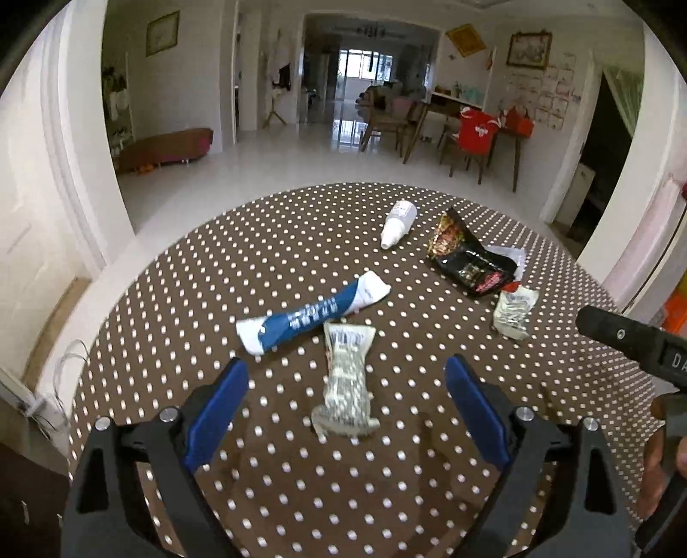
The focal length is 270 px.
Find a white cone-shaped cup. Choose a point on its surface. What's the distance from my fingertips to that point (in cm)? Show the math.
Where the fingertips would meet: at (346, 357), depth: about 13.1 cm
White cone-shaped cup: at (396, 223), depth: about 22.4 cm
Ahead = object depth - fingertip depth = 22.4 - 13.1 = 9.3 cm
Right of the fingertips: about 4.4 cm
Down from the fingertips: about -9.1 cm
Total distance = sqrt(ahead^2 + right^2 + down^2) = sqrt(9.3^2 + 4.4^2 + (-9.1)^2) = 13.7 cm
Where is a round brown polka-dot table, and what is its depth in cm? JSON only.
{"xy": [275, 493], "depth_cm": 9.4}
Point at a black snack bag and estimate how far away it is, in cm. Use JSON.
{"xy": [470, 262], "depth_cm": 18.9}
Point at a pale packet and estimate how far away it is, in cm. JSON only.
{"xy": [515, 310], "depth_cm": 17.5}
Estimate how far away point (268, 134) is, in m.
2.990
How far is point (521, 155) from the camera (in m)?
2.270
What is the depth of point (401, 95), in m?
3.656
